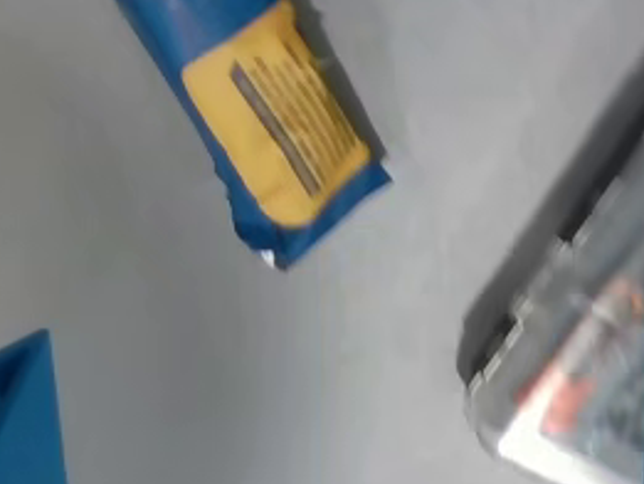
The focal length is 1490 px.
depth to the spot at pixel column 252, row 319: 16 inches.
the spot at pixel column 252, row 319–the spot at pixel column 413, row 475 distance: 3 inches.
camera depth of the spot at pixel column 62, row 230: 16 inches.
